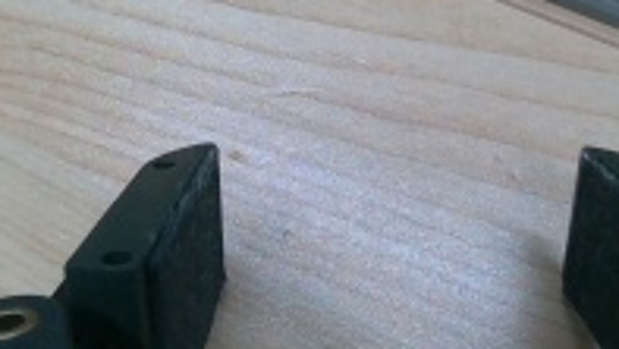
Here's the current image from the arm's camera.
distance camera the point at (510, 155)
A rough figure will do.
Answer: Around 5 inches.
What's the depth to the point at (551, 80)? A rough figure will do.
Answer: Estimated at 5 inches.
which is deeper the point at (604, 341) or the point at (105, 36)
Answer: That would be the point at (105, 36).
